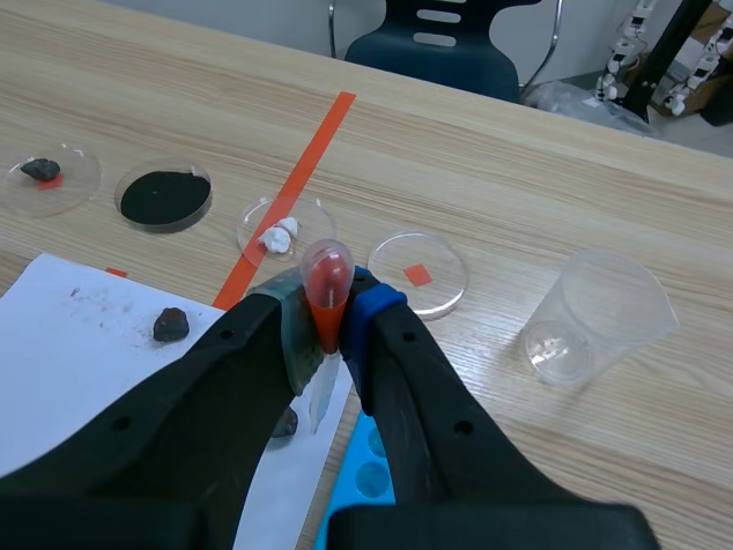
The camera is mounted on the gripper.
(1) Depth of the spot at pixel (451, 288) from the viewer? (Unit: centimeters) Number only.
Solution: 40.5
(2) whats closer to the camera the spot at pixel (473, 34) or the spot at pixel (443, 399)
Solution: spot at pixel (443, 399)
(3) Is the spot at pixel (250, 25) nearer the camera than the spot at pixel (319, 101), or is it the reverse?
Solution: spot at pixel (319, 101)
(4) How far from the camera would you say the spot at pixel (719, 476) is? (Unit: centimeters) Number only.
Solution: 33.2
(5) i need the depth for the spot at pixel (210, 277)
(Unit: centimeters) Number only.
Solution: 39.7
